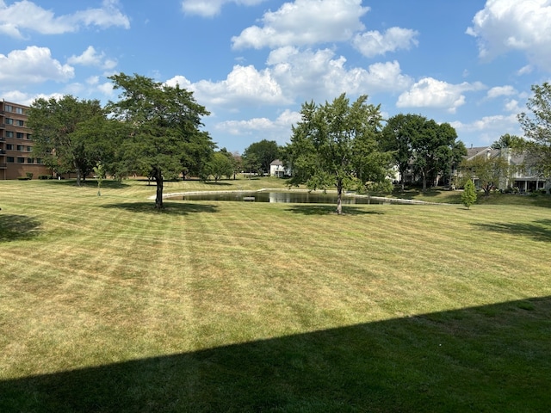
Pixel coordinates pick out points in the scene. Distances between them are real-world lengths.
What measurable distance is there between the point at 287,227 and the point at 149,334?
15928 mm

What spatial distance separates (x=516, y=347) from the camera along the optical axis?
715 centimetres

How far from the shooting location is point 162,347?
679 centimetres

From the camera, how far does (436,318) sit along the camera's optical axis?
8570 millimetres

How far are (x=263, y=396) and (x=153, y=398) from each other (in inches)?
63.3

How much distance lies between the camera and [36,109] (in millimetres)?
64375

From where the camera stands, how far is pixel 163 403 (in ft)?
16.9

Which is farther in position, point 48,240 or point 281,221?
point 281,221

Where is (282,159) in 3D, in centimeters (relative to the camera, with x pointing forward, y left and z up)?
(3834, -78, 501)

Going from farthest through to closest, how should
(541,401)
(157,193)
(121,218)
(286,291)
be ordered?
(157,193) > (121,218) > (286,291) > (541,401)

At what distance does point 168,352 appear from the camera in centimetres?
661

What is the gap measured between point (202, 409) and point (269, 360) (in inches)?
64.4

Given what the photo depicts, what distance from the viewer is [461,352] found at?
686 centimetres

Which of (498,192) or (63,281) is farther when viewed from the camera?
(498,192)

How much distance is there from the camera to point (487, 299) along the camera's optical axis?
9969 mm

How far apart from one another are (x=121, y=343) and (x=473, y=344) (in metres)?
6.94

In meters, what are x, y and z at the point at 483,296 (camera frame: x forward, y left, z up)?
(10.25, -5.93, -2.57)

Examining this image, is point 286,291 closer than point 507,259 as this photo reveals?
Yes

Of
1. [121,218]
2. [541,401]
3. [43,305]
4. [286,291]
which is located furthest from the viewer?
[121,218]

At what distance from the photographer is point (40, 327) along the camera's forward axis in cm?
733

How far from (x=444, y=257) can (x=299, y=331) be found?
9.94 meters

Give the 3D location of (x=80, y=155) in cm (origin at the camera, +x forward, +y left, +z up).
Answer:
(6219, 3376, 887)

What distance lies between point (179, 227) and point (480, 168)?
62485 mm
